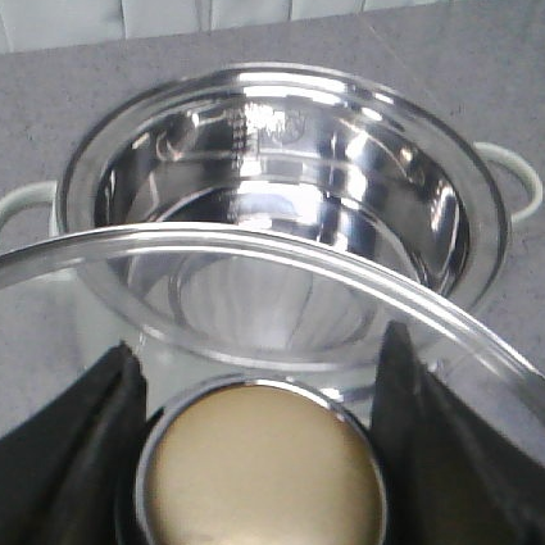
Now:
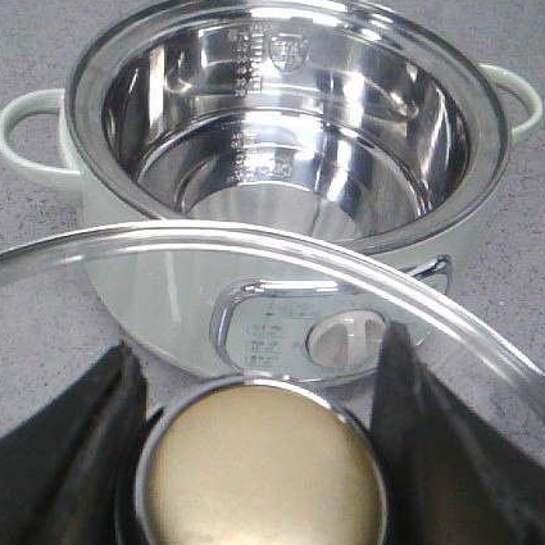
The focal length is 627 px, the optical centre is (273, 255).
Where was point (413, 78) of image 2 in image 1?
[413, 158]
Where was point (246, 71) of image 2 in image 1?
[243, 144]
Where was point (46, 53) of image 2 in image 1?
[43, 111]
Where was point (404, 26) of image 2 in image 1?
[405, 106]
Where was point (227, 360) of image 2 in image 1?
hidden
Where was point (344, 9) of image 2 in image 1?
[343, 89]
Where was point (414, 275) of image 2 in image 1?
hidden
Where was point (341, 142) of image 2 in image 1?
[342, 213]
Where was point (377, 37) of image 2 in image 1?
[377, 117]
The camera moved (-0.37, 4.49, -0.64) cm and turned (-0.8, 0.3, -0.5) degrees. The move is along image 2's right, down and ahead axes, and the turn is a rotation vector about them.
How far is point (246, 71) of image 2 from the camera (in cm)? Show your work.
Same point in image 1: (243, 144)
Lens distortion: small
With the camera's turn undone = (243, 144) rotated by (0.8, -0.3, 0.5) degrees = (241, 135)
Disparity in y = 135 - 71 = 64 px
Pixels from centre = 135 - 255 = -120 px
Depth = (focal length * move down - pixels from centre * move ahead) / disparity = (627 * 4.49 - (-120) * (-0.64)) / 64 = (2815.23 - 76.8) / 64 = 2738.43 / 64 = 42.8 cm
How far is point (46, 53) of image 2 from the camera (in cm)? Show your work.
Same point in image 1: (43, 111)
Lens distortion: small
With the camera's turn undone = (43, 111) rotated by (0.8, -0.3, 0.5) degrees = (40, 99)
Disparity in y = 99 - 53 = 46 px
Pixels from centre = 99 - 255 = -156 px
Depth = (focal length * move down - pixels from centre * move ahead) / disparity = (627 * 4.49 - (-156) * (-0.64)) / 46 = (2815.23 - 99.84) / 46 = 2715.39 / 46 = 59.0 cm
